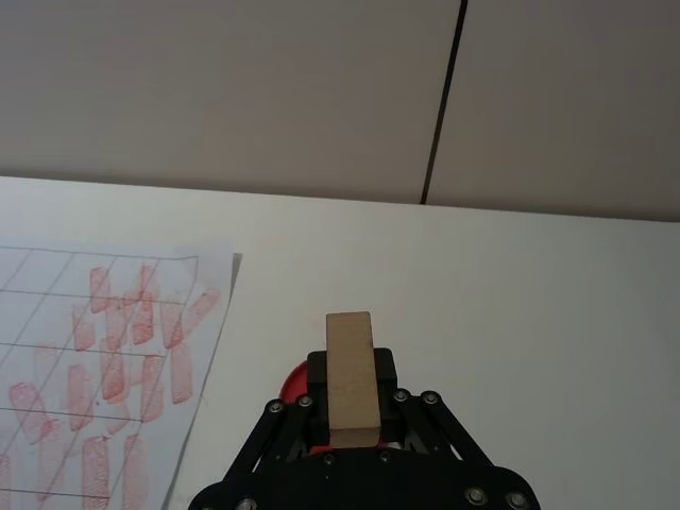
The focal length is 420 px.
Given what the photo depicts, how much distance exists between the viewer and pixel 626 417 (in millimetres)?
254

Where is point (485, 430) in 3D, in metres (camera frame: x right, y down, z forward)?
(0.084, 0.104, 0.245)

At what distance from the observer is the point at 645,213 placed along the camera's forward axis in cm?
37.6

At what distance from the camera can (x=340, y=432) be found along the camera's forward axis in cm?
13.8

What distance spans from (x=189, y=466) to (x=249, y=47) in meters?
0.276

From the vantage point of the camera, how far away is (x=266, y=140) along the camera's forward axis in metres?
0.349

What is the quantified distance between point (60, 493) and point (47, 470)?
0.016m

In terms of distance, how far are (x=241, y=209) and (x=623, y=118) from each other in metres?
0.310

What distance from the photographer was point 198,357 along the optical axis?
0.266m

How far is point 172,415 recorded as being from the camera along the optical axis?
0.798 ft

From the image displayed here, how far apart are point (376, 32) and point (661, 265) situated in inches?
11.29

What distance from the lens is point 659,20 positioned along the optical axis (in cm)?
27.3

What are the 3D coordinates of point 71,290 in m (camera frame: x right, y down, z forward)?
(-0.191, 0.025, 0.292)

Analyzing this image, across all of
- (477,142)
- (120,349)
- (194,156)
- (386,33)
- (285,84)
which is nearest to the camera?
(120,349)

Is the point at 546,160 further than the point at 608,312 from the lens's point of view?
Yes

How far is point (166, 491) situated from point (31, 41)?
12.73 inches

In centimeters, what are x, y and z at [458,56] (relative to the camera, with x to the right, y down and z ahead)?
(8.3, -14.1, 29.5)

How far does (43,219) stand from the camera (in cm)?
33.6

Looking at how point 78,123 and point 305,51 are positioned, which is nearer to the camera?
point 305,51

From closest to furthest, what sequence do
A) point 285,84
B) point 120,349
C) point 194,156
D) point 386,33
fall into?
1. point 120,349
2. point 386,33
3. point 285,84
4. point 194,156

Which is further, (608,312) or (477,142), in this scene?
(477,142)

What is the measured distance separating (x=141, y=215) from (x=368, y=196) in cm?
19.4

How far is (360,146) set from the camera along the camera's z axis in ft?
1.139
